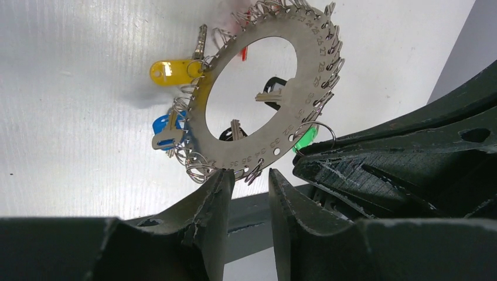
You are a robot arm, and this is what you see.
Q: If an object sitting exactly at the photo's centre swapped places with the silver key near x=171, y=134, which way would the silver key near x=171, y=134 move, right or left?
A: right
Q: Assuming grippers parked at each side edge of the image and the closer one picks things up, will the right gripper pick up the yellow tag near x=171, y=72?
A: no
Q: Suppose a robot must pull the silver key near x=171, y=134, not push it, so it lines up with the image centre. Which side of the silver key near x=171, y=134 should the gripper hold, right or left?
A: right
